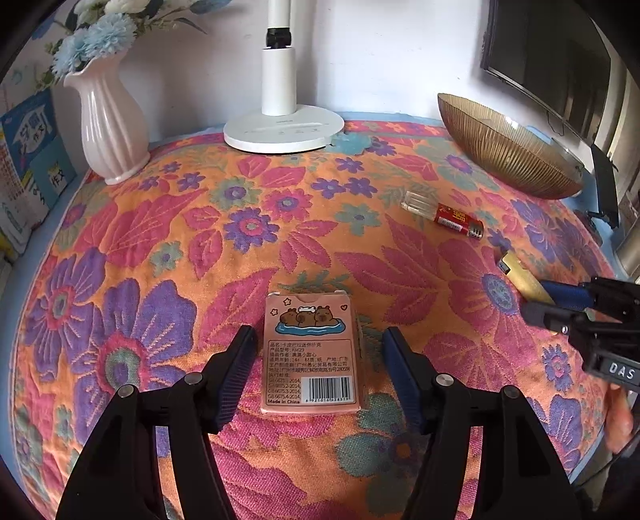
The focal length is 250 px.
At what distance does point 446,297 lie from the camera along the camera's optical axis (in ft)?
0.461

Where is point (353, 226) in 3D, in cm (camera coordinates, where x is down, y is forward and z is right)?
(-3.0, 17.7, 2.6)

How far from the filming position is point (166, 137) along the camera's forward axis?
32.5cm

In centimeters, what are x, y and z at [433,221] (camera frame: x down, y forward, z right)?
(-3.8, 18.6, 9.7)

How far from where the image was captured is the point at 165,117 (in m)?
0.298

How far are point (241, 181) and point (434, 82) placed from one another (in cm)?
45.9

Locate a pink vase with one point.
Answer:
(110, 128)

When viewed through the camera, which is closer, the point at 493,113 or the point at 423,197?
the point at 423,197

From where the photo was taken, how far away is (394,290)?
0.143 m

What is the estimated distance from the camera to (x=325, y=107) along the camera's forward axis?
37.5cm

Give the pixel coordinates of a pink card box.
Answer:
(311,352)

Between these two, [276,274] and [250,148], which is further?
[250,148]

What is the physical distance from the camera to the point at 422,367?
80mm

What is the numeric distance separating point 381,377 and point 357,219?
0.115 m

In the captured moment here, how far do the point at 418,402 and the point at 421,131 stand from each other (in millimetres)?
383

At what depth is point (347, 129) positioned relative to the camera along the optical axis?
0.298 metres

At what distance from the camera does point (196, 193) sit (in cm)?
19.7

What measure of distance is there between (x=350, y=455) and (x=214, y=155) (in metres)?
0.292

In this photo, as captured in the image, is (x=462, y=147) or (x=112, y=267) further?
(x=462, y=147)
